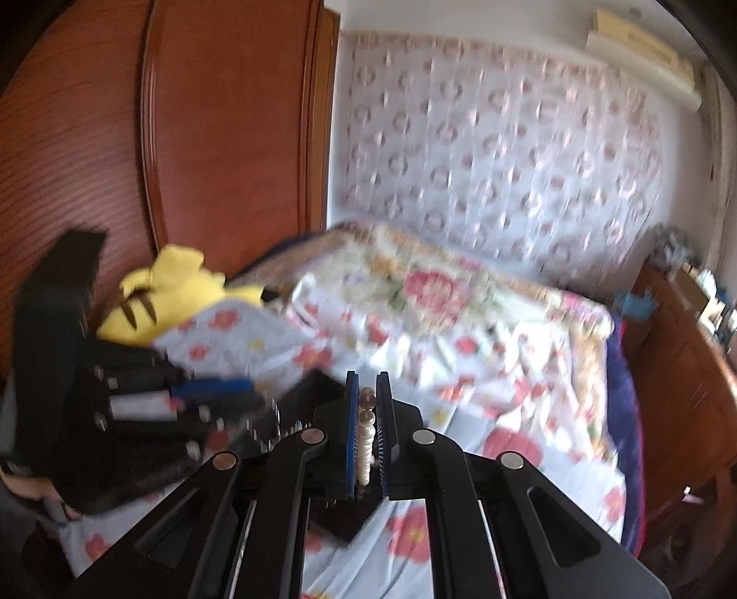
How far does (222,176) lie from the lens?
0.79 meters

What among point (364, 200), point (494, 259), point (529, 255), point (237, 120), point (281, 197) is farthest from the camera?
point (364, 200)

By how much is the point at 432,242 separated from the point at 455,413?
1.86 meters

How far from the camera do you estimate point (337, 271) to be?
39.98 inches

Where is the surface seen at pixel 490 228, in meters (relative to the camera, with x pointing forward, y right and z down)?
(1.758, 0.840, -0.561)

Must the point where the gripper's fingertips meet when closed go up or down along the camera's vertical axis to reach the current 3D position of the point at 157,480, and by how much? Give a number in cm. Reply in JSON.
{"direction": "down", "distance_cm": 3.8}

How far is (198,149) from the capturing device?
66.3 cm

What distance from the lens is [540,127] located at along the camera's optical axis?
48.34 inches

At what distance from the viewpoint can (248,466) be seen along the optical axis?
0.07 meters

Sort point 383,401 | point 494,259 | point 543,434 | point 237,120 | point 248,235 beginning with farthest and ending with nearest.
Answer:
point 494,259 > point 248,235 > point 237,120 > point 543,434 > point 383,401

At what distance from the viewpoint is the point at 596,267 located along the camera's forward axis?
1.43 metres

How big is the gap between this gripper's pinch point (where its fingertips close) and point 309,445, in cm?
5.8

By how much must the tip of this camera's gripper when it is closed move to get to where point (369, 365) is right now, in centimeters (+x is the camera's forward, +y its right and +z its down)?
(23.1, 0.1, 3.3)

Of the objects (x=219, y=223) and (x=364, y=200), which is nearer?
(x=219, y=223)

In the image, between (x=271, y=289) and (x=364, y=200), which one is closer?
(x=271, y=289)

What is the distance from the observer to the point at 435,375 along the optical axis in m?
0.69

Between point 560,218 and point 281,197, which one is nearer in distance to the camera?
point 281,197

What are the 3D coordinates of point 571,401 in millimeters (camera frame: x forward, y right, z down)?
(566, 526, 234)

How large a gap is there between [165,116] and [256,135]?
389 millimetres

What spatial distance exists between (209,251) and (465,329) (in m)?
0.90

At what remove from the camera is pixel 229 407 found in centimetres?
15.2

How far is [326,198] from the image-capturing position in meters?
2.19

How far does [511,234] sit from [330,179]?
146.3 cm

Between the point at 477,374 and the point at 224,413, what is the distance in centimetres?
66.5

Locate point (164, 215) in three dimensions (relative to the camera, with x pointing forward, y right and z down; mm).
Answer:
(655, -606, -284)

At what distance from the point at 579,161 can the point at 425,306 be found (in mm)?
1463

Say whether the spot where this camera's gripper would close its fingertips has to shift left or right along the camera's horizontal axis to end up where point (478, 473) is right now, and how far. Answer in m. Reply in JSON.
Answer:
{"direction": "right", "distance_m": 0.030}
